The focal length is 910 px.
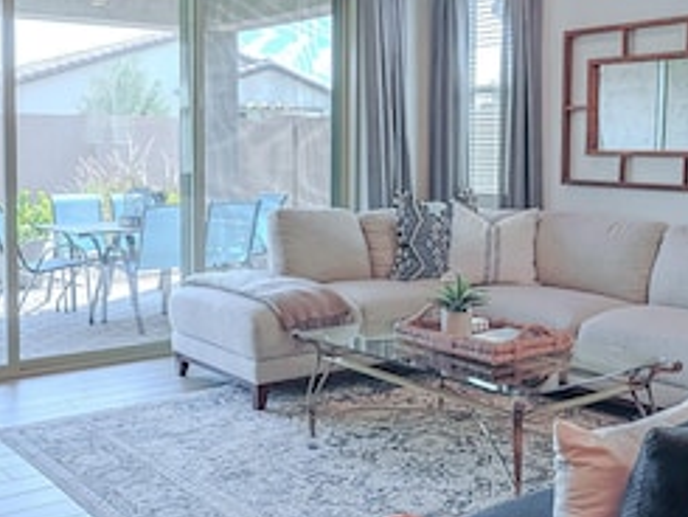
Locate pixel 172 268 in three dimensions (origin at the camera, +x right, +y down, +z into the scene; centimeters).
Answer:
(-100, 5, 535)

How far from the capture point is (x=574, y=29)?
5.19 metres

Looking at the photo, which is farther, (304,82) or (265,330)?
(304,82)

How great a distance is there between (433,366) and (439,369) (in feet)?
0.15

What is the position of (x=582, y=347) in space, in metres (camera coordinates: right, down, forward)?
(1.05, 0.38, 4.04)

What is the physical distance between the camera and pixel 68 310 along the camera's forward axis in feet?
16.9

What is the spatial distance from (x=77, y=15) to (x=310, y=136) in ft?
5.40

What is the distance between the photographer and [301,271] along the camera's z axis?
4.90 metres

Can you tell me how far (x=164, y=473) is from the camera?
3.43 m

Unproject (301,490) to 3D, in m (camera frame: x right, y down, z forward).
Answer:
(-0.15, 0.80, 3.28)

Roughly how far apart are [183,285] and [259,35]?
5.53 ft

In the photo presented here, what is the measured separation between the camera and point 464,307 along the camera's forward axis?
11.8ft

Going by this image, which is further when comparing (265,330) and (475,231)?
(475,231)

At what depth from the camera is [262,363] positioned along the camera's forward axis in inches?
166

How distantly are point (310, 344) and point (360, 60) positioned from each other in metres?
2.38

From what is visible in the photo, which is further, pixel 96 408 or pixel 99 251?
pixel 99 251

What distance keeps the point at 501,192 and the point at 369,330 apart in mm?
1694

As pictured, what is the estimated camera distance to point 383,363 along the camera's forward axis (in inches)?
150

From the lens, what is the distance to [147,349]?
17.3 feet

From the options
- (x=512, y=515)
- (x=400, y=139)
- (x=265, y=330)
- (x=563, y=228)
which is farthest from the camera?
(x=400, y=139)

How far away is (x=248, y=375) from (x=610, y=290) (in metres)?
1.87

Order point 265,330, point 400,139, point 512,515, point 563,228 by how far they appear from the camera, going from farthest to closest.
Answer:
point 400,139 > point 563,228 > point 265,330 > point 512,515

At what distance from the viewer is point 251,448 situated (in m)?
3.71
